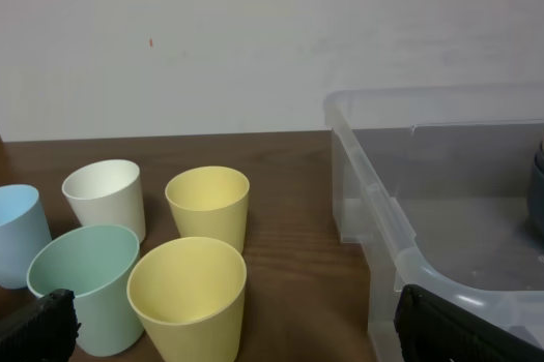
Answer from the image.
With pixel columns counted from the left edge, is the blue bowl at pixel 543,187's column minus the centre column negative or positive?

Positive.

To shove the yellow cup at pixel 187,280 toward the middle of the image, which side of it do you press on, right or left?

Left.

